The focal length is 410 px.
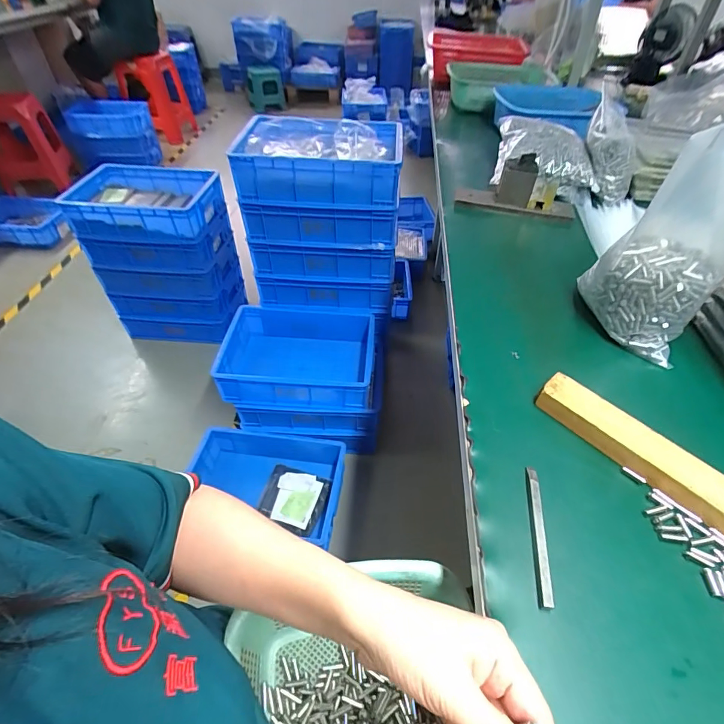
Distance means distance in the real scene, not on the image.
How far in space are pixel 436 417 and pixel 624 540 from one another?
0.936 meters

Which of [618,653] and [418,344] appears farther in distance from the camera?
[418,344]

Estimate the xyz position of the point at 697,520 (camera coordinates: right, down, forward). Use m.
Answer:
(0.288, 0.137, 0.330)

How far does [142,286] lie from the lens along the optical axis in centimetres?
145.6

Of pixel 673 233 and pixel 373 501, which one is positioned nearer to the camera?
pixel 673 233

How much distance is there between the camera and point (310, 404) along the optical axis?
112.1 cm

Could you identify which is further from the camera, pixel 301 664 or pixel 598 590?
pixel 301 664

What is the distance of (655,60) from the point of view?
1.287 meters

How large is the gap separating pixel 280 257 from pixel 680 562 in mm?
1075

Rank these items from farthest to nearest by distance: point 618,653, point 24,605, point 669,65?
point 669,65
point 618,653
point 24,605

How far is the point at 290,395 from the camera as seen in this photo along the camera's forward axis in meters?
1.098

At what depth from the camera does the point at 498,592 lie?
286mm

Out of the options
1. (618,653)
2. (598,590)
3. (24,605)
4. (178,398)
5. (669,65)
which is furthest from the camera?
(178,398)

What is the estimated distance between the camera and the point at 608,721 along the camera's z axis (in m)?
0.235

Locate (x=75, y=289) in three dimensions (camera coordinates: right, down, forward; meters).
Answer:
(-1.217, -0.291, 1.855)

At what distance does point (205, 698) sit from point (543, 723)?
17.0 cm

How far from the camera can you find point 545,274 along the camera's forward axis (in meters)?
0.656

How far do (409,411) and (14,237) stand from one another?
196.4 cm

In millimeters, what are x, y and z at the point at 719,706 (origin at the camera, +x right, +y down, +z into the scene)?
(236, 227, 240)

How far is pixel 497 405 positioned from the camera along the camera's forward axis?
0.424 m

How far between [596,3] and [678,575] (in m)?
1.357

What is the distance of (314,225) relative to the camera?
1106 millimetres

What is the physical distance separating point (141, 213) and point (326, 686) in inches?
52.35
